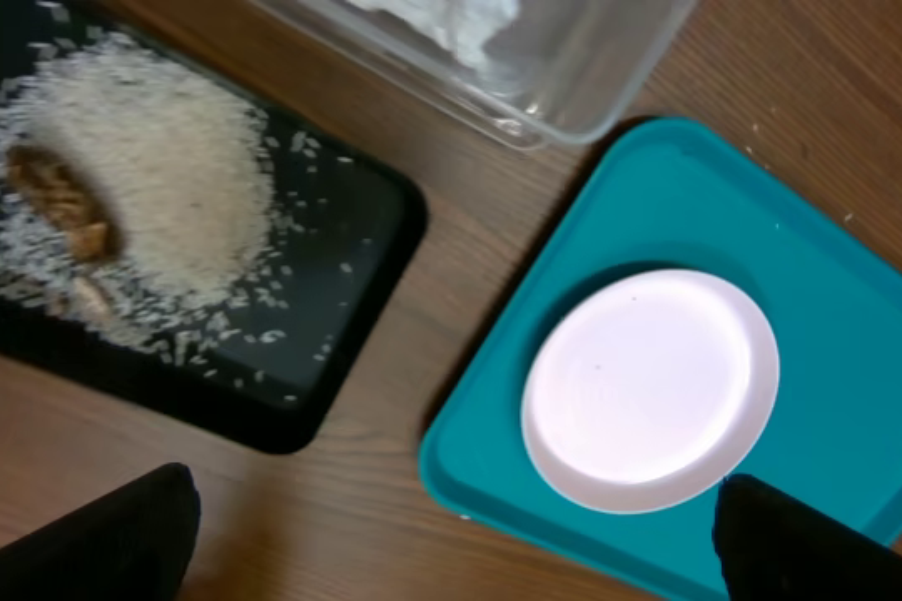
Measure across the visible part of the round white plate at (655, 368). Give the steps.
Real size: about 18.8 cm
Edges: (554, 488), (746, 296)
Size in the image = sqrt((746 - 554)^2 + (488 - 296)^2) = 272 px
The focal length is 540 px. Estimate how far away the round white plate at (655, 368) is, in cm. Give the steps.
Depth = focal length * real size / size in the image = 540 * 18.8 / 272 = 37.3 cm
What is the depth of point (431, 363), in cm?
36.3
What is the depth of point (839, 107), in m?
0.351
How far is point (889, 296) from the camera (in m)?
0.398
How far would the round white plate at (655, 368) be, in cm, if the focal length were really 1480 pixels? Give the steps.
Depth = focal length * real size / size in the image = 1480 * 18.8 / 272 = 102.3 cm
